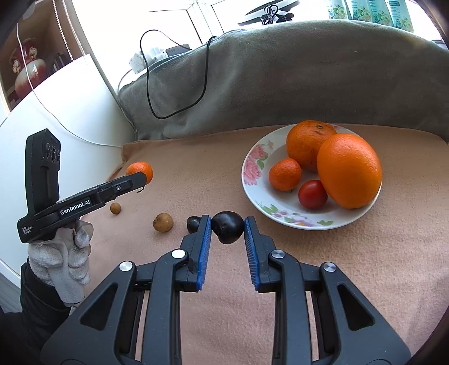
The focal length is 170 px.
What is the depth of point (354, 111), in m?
0.21
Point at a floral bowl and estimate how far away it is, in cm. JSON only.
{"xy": [283, 207], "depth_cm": 17.8}
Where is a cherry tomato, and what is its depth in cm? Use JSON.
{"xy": [312, 195], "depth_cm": 16.4}
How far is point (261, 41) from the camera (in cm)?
18.8
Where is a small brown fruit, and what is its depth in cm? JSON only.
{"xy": [162, 223], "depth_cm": 22.4}
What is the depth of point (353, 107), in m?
0.20
